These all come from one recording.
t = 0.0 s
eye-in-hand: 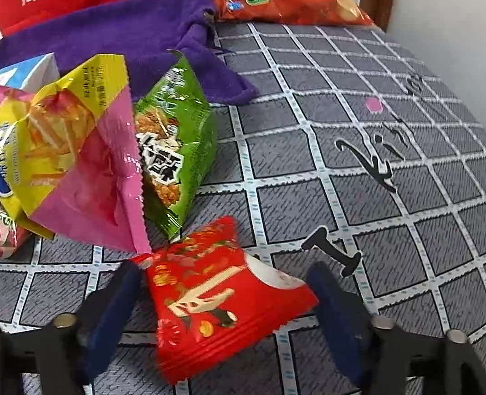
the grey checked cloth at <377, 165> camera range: 162 mm.
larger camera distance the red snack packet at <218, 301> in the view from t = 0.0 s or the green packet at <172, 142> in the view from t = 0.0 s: The green packet.
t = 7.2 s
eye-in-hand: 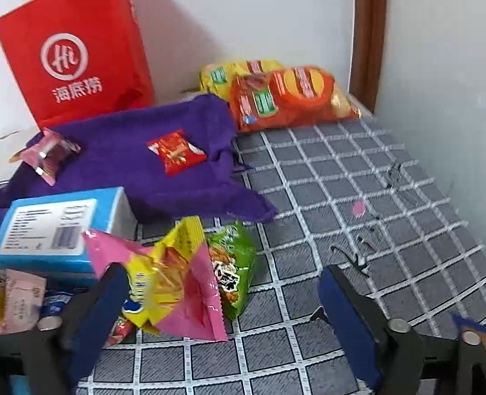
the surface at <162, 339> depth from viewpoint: 208 mm.
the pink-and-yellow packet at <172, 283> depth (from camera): 188 mm.
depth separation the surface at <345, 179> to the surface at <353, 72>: 263 mm.
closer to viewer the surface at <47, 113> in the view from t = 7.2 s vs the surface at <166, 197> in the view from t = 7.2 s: The surface at <166, 197> in the view from t = 7.2 s.
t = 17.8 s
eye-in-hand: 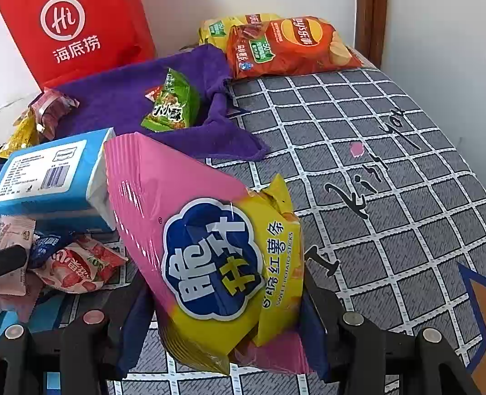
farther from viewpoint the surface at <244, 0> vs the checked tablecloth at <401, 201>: The surface at <244, 0>.
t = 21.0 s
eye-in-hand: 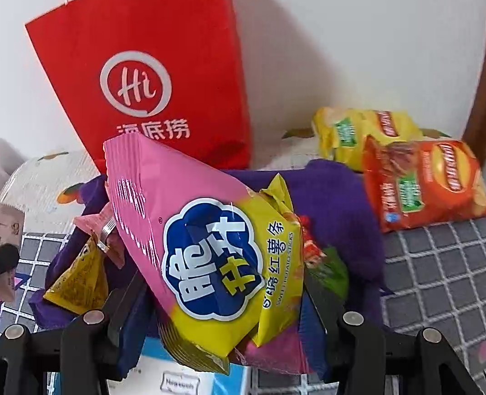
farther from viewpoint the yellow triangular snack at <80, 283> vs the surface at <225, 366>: The yellow triangular snack at <80, 283>.
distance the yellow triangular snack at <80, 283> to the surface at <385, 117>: 429 mm.
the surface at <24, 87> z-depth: 371 mm.
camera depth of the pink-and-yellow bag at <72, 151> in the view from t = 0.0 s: 102 mm.
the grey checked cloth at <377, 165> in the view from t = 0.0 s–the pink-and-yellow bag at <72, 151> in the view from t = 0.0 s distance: 168 mm.
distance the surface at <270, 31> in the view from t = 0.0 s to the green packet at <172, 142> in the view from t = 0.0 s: 222 mm.
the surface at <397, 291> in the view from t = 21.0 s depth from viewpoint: 245 mm.
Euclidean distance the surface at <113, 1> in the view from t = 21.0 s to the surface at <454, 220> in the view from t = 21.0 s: 458 mm.
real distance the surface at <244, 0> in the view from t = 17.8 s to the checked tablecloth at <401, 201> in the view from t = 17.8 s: 485 mm.
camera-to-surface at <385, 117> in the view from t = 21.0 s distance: 354 mm.
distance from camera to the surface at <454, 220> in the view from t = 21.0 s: 285 mm.
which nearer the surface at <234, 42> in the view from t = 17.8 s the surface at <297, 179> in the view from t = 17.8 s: The surface at <297, 179> in the view from t = 17.8 s.
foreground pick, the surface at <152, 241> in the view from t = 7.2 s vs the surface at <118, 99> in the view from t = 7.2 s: The surface at <152, 241> in the view from t = 7.2 s.
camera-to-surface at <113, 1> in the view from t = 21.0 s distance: 198 mm.
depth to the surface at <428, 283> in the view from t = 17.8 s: 180 mm.
